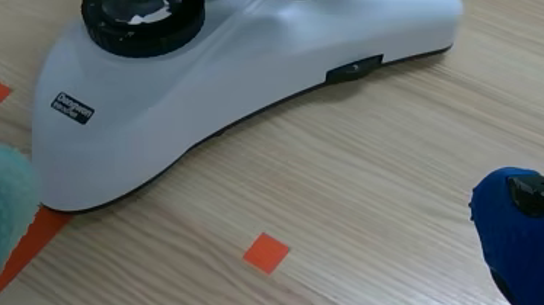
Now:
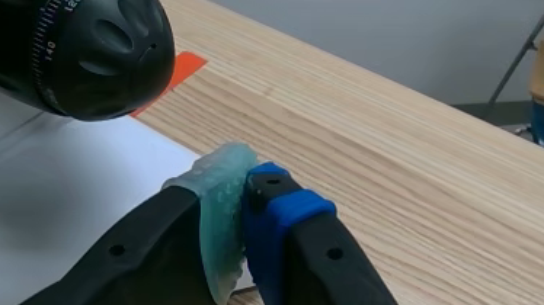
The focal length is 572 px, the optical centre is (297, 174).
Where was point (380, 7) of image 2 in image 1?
out of view
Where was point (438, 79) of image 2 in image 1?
out of view
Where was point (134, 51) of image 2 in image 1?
out of view
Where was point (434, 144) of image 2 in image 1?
out of view
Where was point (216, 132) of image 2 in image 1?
out of view
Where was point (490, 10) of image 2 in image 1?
out of view
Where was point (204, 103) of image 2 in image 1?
out of view
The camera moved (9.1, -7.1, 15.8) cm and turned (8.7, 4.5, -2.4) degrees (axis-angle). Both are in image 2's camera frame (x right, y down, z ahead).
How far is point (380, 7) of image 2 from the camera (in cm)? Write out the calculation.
Match in image 1: out of view, so can't triangulate
Estimated depth ≈ 123.5 cm
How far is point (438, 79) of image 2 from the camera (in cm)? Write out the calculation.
Match in image 1: out of view, so can't triangulate
Estimated depth ≈ 134.7 cm
